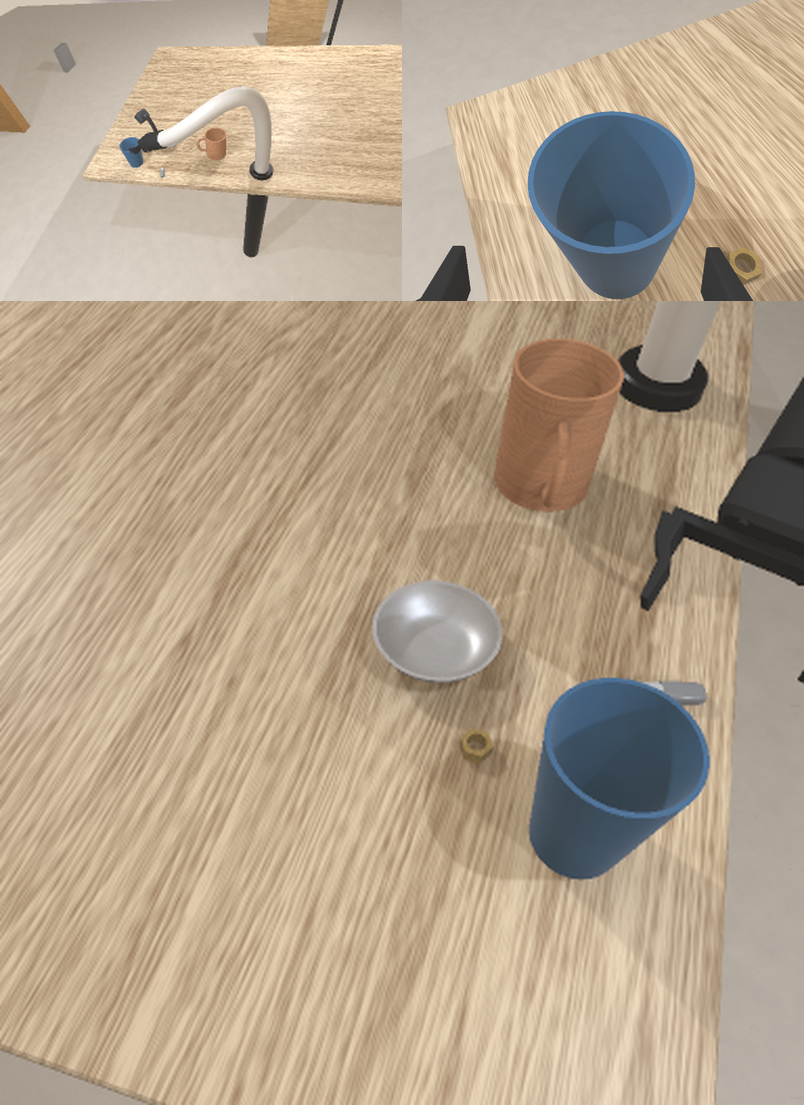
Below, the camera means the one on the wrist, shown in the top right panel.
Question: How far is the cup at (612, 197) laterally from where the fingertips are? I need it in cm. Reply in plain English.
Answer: The lateral offset of the cup at (612, 197) from the gripper fingertips is 2.1cm to the right.

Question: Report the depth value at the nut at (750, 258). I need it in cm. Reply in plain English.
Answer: The nut at (750, 258) is at a depth of 26.1cm.

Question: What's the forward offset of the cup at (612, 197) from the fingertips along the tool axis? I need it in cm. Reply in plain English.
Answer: The fingertips would draw even with the cup at (612, 197) after a forward move of 13.2cm.

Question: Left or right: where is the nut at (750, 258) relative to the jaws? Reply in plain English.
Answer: With respect to the fingers, the nut at (750, 258) is located on the right.

